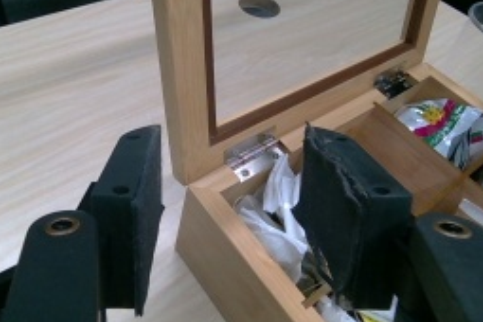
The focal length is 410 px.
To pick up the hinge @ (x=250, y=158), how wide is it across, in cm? Approximately 2 cm.
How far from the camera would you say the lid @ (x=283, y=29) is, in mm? Approximately 224 mm.
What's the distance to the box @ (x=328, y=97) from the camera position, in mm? Approximately 262 mm.
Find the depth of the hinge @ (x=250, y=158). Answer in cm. Approximately 23 cm.
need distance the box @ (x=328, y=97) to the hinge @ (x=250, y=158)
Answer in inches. Approximately 3 in.
